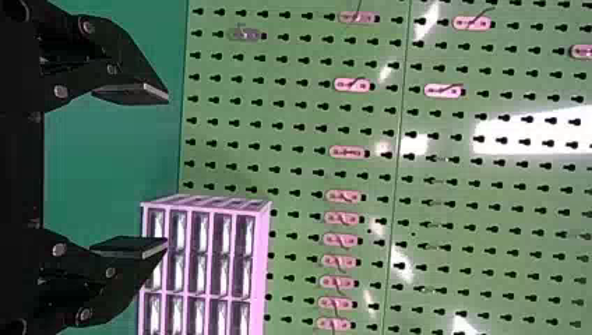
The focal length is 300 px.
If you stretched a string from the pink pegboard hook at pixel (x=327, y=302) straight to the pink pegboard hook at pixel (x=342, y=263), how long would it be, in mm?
99 millimetres
